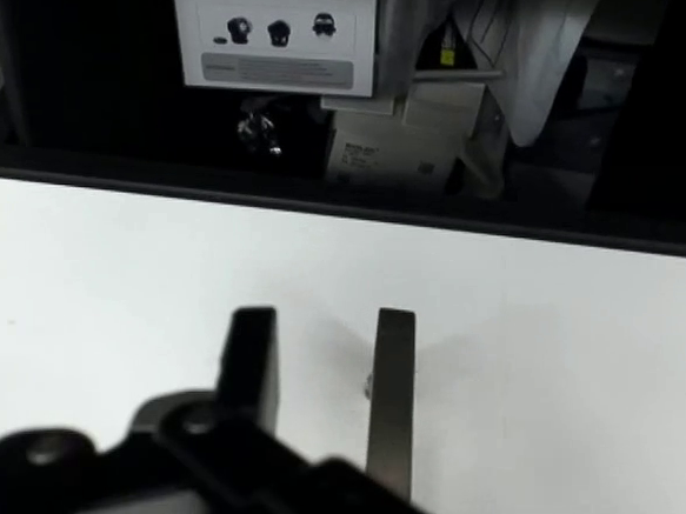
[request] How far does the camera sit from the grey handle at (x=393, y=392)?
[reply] 235 millimetres
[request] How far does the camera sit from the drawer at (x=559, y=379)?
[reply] 285 millimetres
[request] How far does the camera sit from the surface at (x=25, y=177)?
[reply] 344 millimetres
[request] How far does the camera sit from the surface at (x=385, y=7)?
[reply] 508 millimetres
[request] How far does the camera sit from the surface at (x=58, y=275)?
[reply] 307 millimetres
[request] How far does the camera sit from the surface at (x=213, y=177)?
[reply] 345 millimetres
